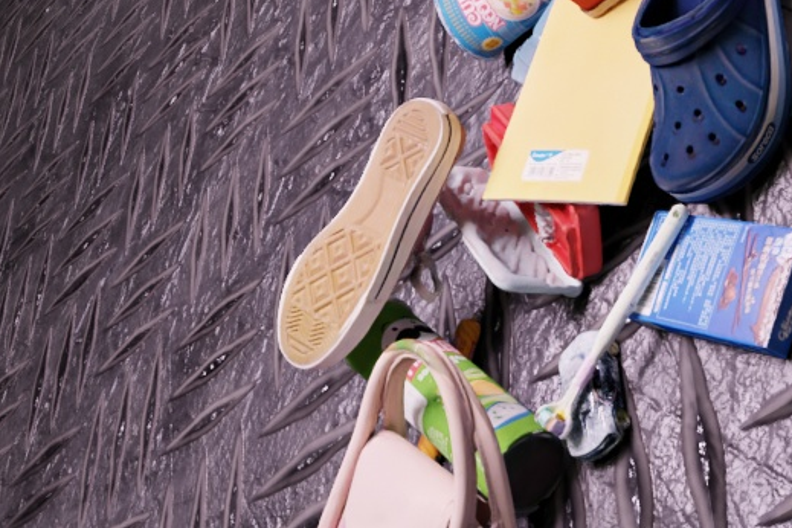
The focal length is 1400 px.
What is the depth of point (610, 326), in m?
1.003
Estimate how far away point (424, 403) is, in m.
1.067
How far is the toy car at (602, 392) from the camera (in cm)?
103.7
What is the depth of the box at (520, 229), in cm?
115.9
